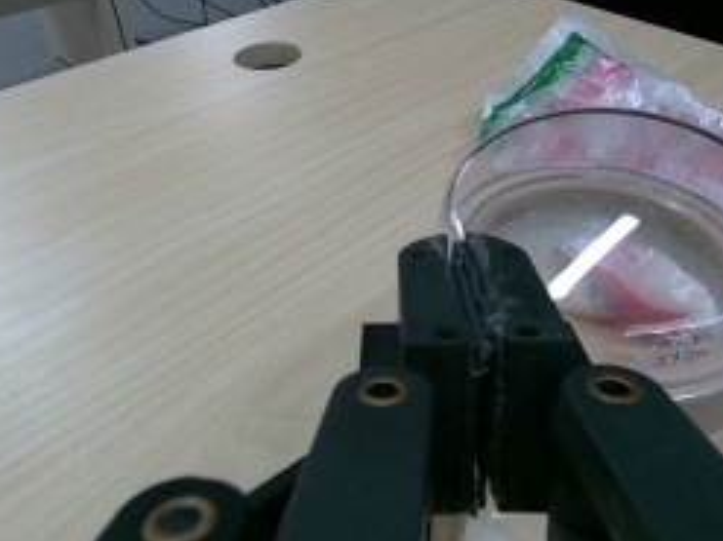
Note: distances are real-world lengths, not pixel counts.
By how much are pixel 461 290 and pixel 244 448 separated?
0.481 ft

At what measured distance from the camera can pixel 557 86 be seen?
0.334 meters

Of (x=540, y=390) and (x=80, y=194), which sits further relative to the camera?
(x=80, y=194)

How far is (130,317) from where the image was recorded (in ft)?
0.880

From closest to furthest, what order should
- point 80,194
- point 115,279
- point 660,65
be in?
1. point 115,279
2. point 80,194
3. point 660,65

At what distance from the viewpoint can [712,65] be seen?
42.5 cm

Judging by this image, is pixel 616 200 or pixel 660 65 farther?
pixel 660 65

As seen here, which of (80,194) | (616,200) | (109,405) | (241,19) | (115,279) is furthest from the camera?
(241,19)

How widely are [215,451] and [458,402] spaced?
15.8cm

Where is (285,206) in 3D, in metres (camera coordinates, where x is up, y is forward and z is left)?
(0.032, 0.321, 0.038)

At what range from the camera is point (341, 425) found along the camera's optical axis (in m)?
0.068

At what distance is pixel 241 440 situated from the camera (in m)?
0.222

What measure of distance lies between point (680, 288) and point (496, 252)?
0.150 ft

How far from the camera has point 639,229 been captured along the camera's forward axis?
143mm

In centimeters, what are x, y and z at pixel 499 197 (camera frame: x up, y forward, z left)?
(1.8, 15.2, -3.4)

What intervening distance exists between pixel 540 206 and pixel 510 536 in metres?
0.095

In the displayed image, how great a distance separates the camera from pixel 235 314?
0.873ft

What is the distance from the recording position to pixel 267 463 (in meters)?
0.215

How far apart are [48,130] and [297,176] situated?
0.164m

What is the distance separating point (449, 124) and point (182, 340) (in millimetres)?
207

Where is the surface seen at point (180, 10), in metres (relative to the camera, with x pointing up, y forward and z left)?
(0.656, 1.601, 0.454)

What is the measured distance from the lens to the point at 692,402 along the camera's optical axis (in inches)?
3.75

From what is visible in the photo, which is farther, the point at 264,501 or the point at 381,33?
the point at 381,33
